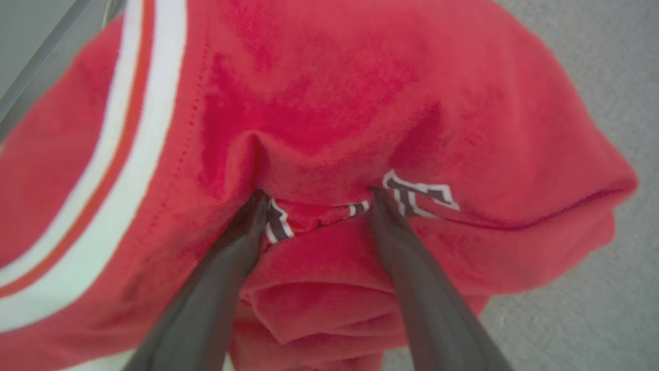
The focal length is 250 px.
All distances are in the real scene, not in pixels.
Straight-line distance, the point at (590,284) to the point at (596,78)?
Answer: 88 mm
How far from the point at (554,347) is the point at (599,46)?
Answer: 131 mm
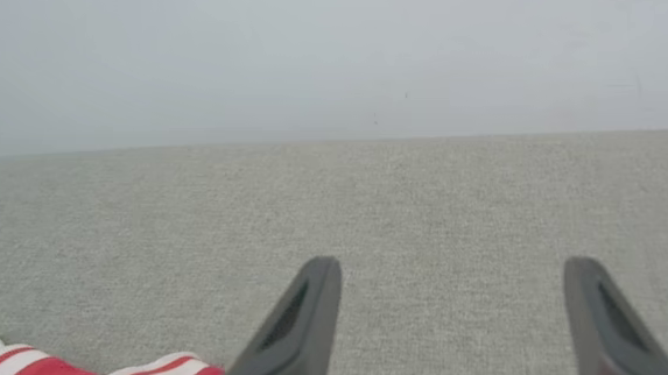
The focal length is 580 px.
Straight-line distance, the point at (110,177) to the point at (340,230)?
Answer: 214 mm
How far from the point at (153,156) is the point at (403,107)?
Answer: 246 mm
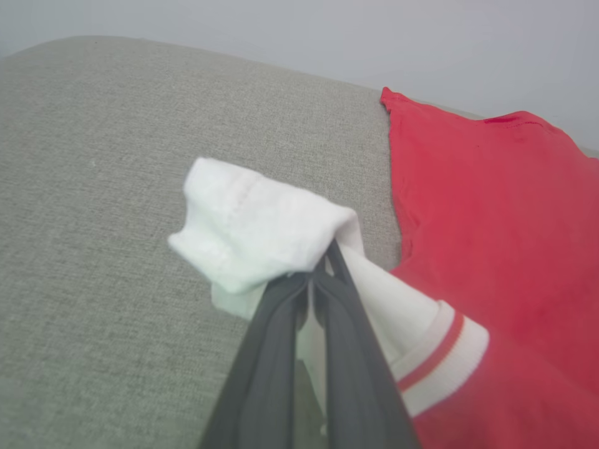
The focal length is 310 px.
Straight-line distance, the point at (402,217) to the point at (483,168)?
Answer: 117 mm
How far from the point at (545,86) is the point at (318,158)?
Answer: 510 mm
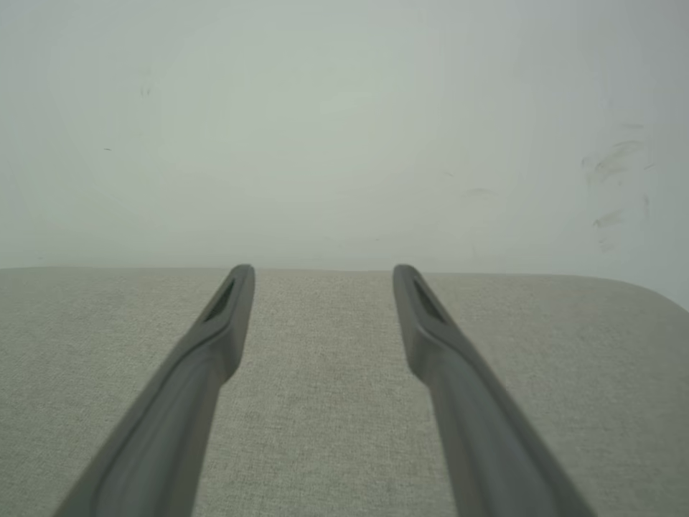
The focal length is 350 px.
Straight-line distance, the point at (212,486) to the point at (227,169)?
Answer: 500 mm
How far from the point at (86,100) is the point at (374,385)?
Answer: 664 mm
